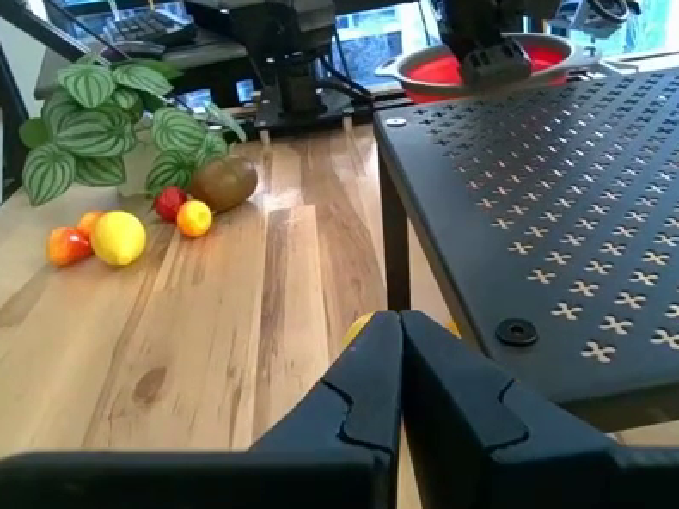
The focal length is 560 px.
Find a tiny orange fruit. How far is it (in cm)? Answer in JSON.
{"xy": [195, 214], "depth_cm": 51.6}
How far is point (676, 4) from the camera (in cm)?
334.5
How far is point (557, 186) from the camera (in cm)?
19.8
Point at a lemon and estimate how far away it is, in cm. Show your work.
Position in the image: (119, 236)
Endpoints: (118, 210), (118, 265)
Span in pixels = 265 - 210 = 55 px
Actual span ≈ 4.9 cm
Distance = focal length × actual span / span in pixels = 560 × 4.9 / 55 = 49.9 cm
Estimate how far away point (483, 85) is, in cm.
51.2
